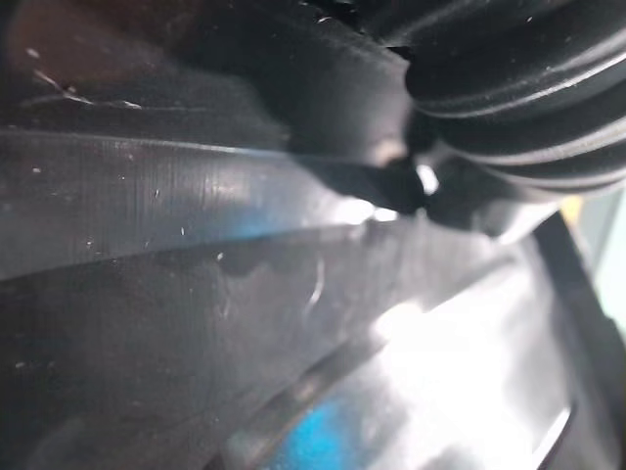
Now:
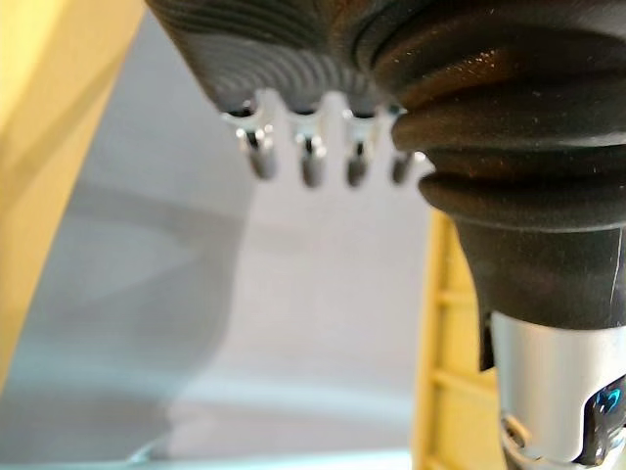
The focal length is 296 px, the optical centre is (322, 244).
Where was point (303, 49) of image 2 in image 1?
moved
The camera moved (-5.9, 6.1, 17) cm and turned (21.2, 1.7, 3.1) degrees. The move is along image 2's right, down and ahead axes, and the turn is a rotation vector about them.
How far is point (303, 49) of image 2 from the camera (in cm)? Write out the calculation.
In image 1: it moved, so can't triangulate
Depth ≈ 6.8 cm
